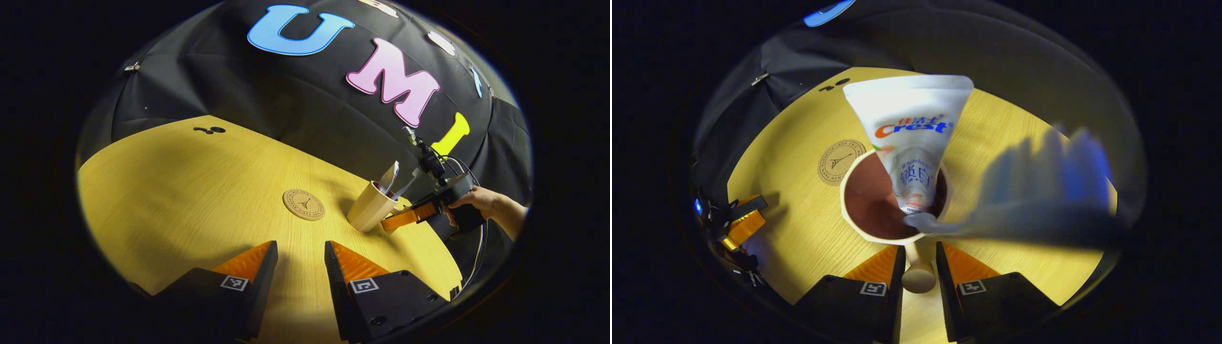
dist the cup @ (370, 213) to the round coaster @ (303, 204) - 5.3 inches.
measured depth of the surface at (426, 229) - 19.4 inches.
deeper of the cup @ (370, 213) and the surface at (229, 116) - The surface at (229, 116).
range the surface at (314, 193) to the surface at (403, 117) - 18.3 inches.
